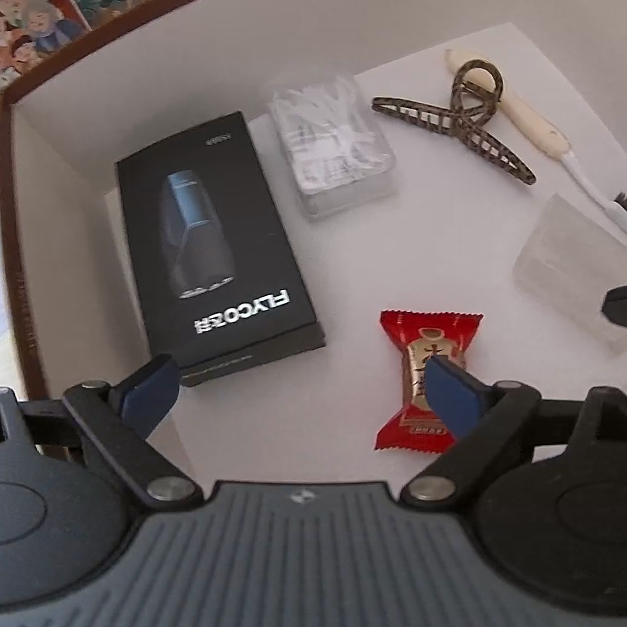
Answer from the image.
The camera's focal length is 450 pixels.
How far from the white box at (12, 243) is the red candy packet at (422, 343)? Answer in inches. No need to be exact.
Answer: Approximately 7 in
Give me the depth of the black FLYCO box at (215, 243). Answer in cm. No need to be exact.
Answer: Approximately 21 cm
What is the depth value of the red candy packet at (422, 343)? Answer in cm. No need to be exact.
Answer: Approximately 20 cm
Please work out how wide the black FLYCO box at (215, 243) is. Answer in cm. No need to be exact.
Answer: Approximately 8 cm
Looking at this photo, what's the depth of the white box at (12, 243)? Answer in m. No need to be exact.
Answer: Approximately 0.15 m
